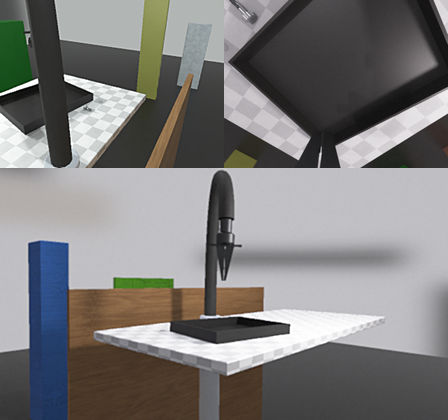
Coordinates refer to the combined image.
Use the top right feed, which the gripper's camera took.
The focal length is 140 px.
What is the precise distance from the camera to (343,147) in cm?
37.3

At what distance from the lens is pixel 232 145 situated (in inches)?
65.01

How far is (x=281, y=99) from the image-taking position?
11.59 inches

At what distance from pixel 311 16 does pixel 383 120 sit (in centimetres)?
23.6

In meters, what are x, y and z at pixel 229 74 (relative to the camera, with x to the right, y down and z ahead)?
(-0.223, -0.019, 0.293)

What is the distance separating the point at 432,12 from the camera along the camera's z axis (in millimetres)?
202

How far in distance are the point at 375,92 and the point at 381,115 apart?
49 millimetres

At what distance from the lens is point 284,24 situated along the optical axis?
243 mm

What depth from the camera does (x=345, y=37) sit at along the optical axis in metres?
0.248

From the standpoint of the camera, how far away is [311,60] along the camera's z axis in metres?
0.269

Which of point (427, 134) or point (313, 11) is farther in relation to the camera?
point (427, 134)

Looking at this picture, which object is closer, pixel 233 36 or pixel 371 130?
pixel 233 36

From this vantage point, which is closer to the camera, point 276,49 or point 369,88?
point 276,49

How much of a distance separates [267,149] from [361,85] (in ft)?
5.898

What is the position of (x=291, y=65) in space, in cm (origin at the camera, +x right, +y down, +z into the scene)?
(-8.8, -3.7, 27.5)

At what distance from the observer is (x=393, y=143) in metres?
0.359

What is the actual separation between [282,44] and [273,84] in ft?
0.292
